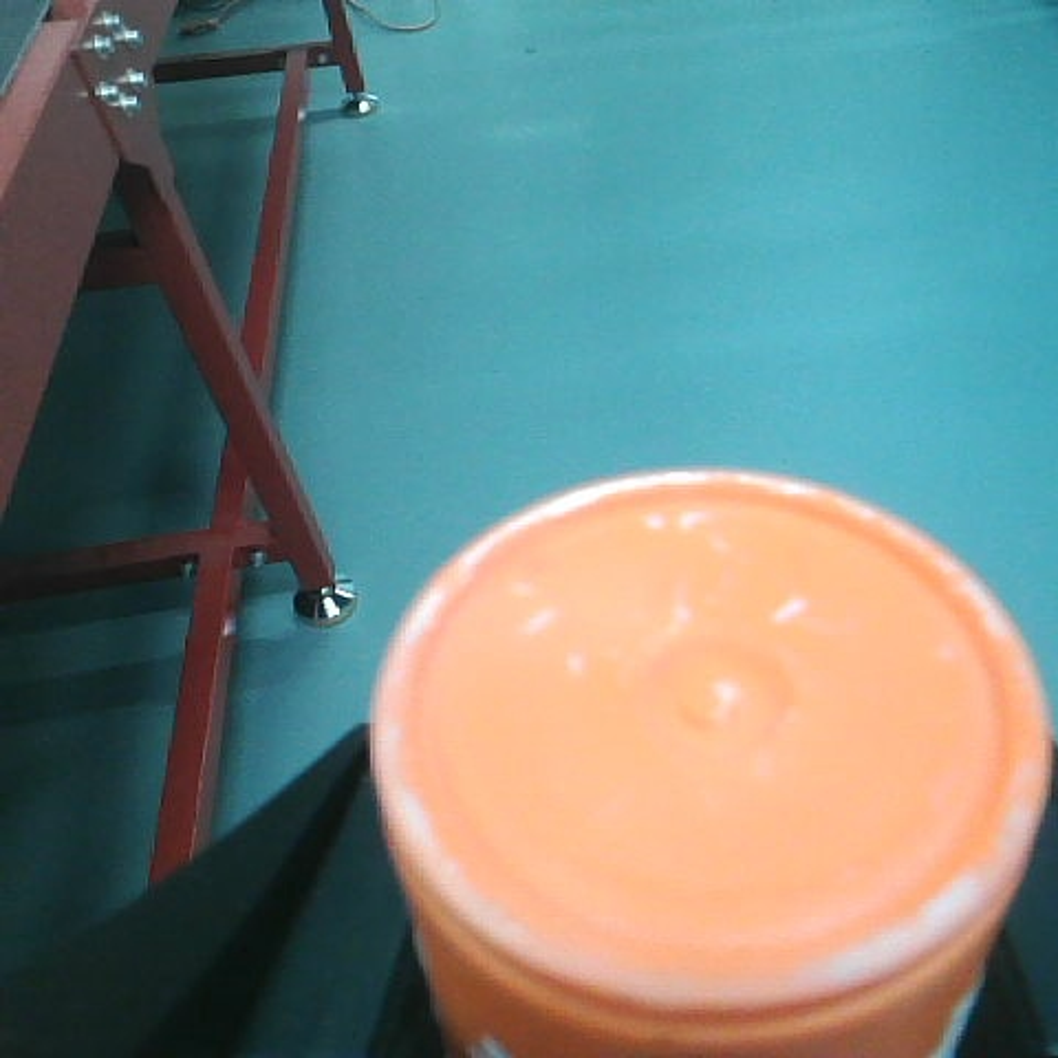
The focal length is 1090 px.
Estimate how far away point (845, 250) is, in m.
1.954
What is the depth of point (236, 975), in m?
0.084
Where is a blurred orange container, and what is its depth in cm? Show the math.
Location: (710, 752)
Edges: (373, 764), (1050, 764)
Apparent size = 1050 - 373 = 677 px
Actual size ≈ 5.3 cm
Depth = focal length × actual size / apparent size = 1090 × 5.3 / 677 = 8.5 cm
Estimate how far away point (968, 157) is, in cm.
217.9
